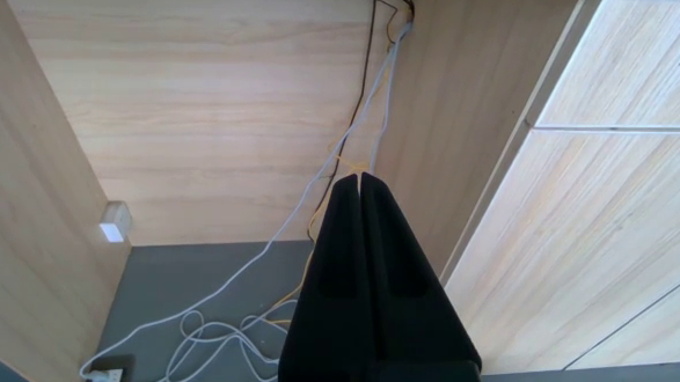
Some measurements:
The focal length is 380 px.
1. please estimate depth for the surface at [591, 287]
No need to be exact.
approximately 67 cm
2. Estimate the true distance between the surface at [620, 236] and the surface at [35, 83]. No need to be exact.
approximately 106 cm
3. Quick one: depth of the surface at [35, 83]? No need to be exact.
approximately 76 cm
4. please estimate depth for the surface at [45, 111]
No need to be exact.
approximately 78 cm
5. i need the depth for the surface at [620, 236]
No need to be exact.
approximately 57 cm
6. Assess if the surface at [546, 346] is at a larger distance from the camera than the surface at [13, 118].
yes
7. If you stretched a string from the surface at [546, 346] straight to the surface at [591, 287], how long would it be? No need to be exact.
approximately 26 cm
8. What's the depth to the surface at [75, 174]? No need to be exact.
approximately 88 cm
